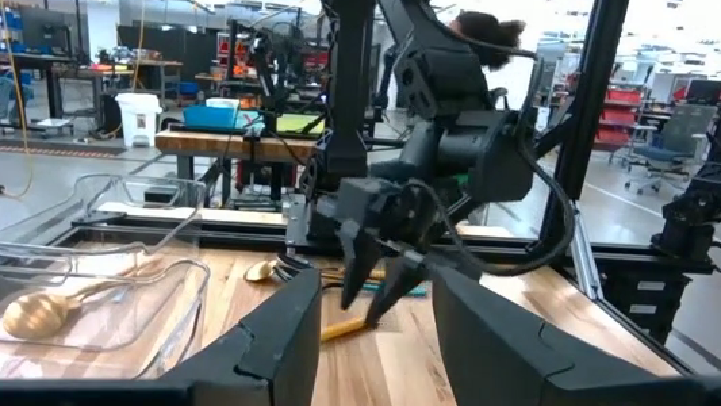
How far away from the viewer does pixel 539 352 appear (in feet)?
0.214

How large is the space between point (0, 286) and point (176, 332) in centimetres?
17.7

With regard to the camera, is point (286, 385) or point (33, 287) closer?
point (286, 385)

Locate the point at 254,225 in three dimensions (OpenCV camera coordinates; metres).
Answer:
(-0.175, 0.037, 0.715)

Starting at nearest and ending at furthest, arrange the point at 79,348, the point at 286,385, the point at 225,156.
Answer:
the point at 286,385 < the point at 79,348 < the point at 225,156

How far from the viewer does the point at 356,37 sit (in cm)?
57.3

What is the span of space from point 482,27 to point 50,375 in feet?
1.714

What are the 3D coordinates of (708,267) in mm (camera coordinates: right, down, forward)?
(583, 108, 753)

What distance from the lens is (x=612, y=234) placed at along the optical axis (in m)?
3.426

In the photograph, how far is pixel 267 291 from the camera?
1.782 ft

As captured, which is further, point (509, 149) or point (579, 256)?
point (579, 256)

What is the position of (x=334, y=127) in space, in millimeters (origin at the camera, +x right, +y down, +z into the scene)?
(-36, -102, 601)

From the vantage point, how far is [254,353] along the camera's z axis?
63 millimetres

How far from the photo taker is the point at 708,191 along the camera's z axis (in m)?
0.699

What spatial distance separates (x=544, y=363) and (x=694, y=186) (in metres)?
0.833

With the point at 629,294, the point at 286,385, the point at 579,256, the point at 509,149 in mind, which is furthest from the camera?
the point at 629,294

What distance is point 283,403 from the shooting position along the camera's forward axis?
0.065 metres

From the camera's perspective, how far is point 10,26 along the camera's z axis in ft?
14.119

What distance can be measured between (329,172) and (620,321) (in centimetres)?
42.6

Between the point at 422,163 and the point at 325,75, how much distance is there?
0.283 m

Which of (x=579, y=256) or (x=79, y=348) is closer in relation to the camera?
(x=79, y=348)

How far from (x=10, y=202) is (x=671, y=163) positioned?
6.206 m

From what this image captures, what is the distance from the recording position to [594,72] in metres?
0.635
